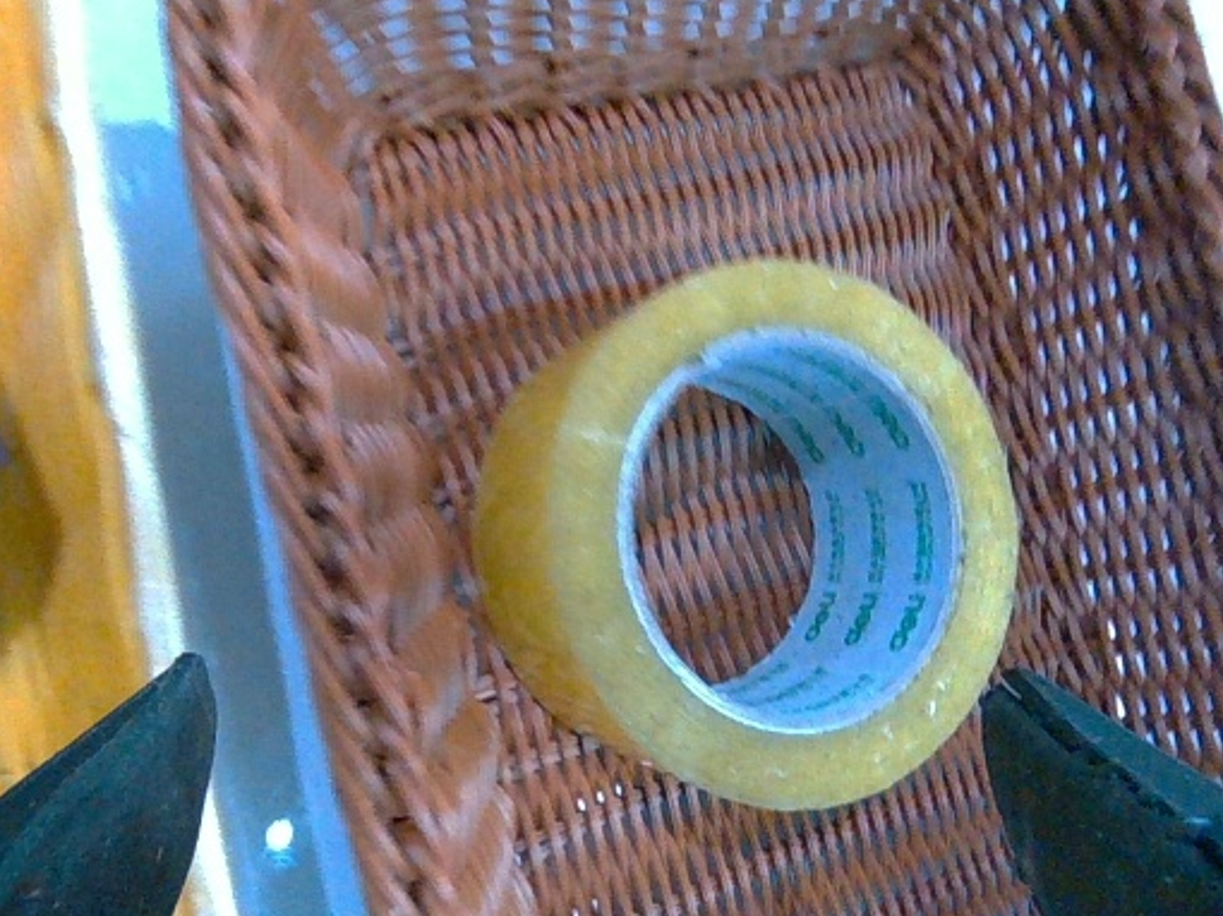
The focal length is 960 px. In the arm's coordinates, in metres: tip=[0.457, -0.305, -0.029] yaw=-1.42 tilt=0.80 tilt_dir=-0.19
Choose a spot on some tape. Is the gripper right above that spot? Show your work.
Tape: at (567, 545)
Where the gripper would land: (414, 698)
Error right in the picture ≈ 0.028 m
Error up in the picture ≈ 0.028 m
Picture right, in the arm's axes = (cos(yaw), sin(yaw)) = (cos(-1.42), sin(-1.42)) = (0.150, -0.989)
Picture up, in the arm's axes = (-sin(yaw), cos(yaw)) = (0.989, 0.150)
Move = error right · picture right + error up · picture up = 0.028 · (0.150, -0.989) + 0.028 · (0.989, 0.150) = (0.032, -0.023) m
Goal = tip + move = (0.457, -0.305) + (0.032, -0.023) = (0.489, -0.328) m
Length of the move = √(0.032² + (-0.023)²) = 0.039 m
Lined up (within 0.02 m)? 0.039 ≥ 0.02, so no
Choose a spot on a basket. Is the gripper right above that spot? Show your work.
Basket: at (334, 267)
Where the gripper would land: (414, 698)
Error right in the picture ≈ -0.015 m
Error up in the picture ≈ 0.086 m
Picture right, in the arm's axes = (cos(yaw), sin(yaw)) = (cos(-1.42), sin(-1.42)) = (0.150, -0.989)
Picture up, in the arm's axes = (-sin(yaw), cos(yaw)) = (0.989, 0.150)
Move = error right · picture right + error up · picture up = -0.015 · (0.150, -0.989) + 0.086 · (0.989, 0.150) = (0.083, 0.028) m
Goal = tip + move = (0.457, -0.305) + (0.083, 0.028) = (0.540, -0.277) m
Length of the move = √(0.083² + 0.028²) = 0.088 m
Lined up (within 0.02 m)? 0.088 ≥ 0.02, so no
